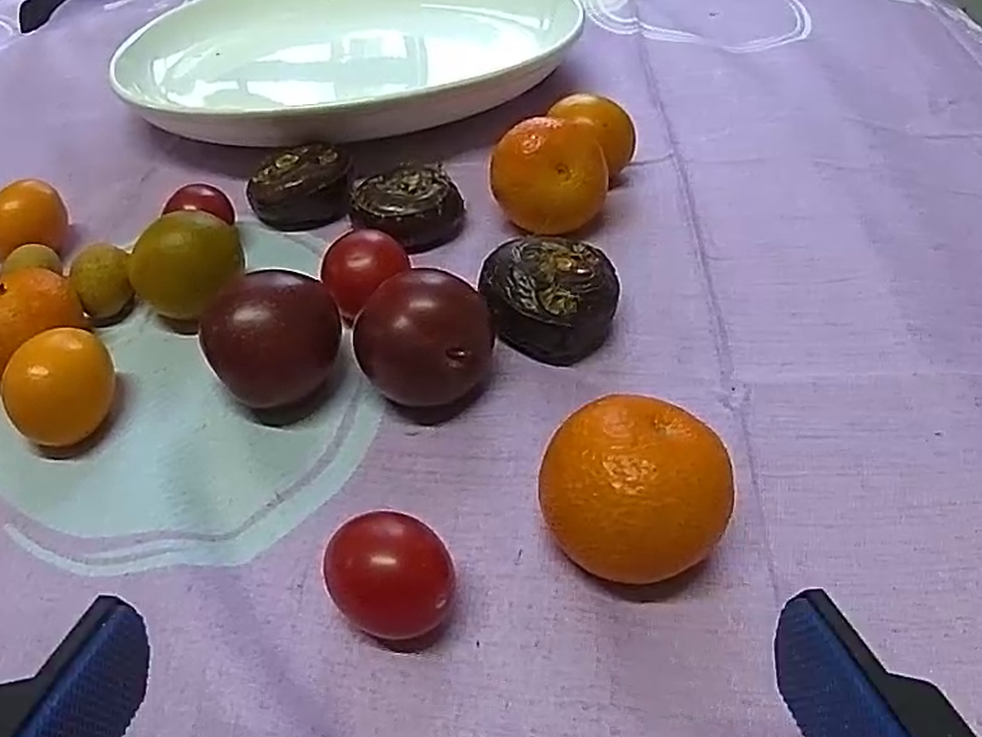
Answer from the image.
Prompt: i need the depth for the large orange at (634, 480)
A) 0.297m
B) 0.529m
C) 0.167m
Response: C

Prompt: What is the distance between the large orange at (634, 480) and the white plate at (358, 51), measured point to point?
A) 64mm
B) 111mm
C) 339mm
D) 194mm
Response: C

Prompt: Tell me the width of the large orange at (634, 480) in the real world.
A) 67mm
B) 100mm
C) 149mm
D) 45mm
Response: D

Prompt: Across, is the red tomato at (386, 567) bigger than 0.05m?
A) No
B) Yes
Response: A

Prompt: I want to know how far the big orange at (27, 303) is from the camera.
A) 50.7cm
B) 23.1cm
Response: B

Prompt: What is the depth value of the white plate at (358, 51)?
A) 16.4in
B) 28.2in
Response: A

